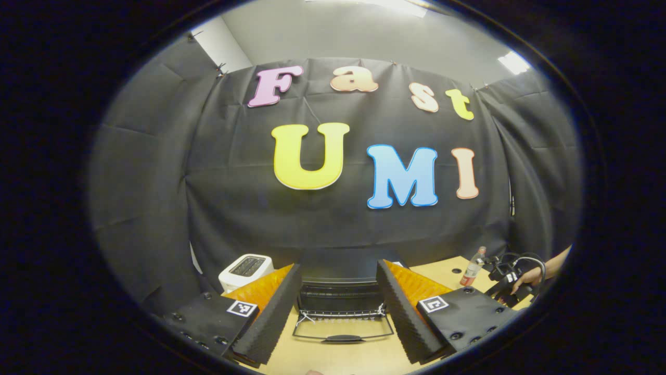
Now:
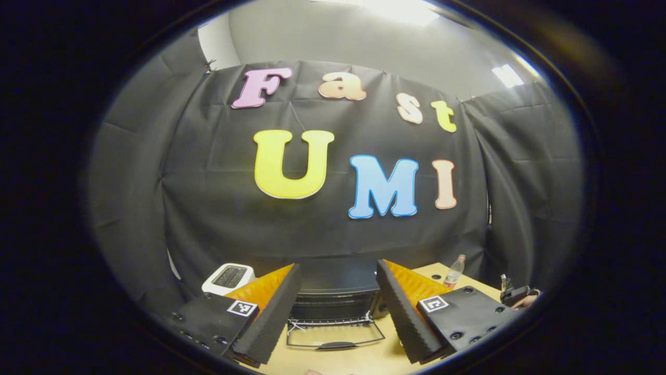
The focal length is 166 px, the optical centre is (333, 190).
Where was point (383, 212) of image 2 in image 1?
[402, 202]
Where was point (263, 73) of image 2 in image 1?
[275, 73]
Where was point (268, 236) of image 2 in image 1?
[288, 227]
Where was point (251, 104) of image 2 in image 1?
[266, 102]
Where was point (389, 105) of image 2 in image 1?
[403, 96]
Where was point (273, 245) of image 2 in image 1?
[293, 236]
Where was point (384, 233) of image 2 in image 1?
[404, 224]
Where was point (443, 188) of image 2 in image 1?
[464, 177]
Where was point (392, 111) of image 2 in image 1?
[406, 101]
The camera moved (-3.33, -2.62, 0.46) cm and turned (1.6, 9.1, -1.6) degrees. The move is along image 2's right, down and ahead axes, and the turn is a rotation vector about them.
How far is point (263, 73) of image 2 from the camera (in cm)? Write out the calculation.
In image 1: (275, 73)
Lens distortion: too large to triangulate
Depth by eye ≈ 67.5 cm
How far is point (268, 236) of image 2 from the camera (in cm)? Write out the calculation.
In image 1: (288, 227)
Lens distortion: too large to triangulate
Depth by eye ≈ 64.8 cm
